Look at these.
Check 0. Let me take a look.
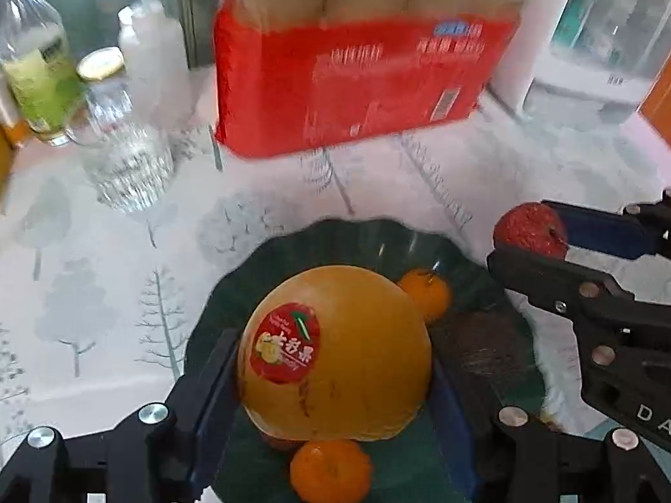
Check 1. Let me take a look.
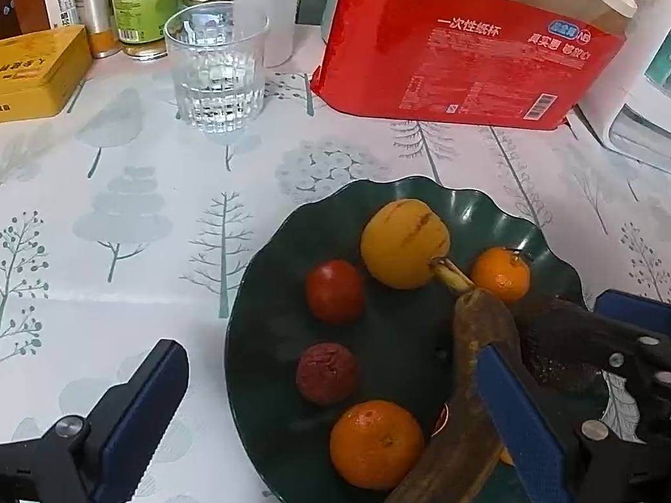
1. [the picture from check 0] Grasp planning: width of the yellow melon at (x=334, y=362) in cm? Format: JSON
{"result_cm": 5.0}
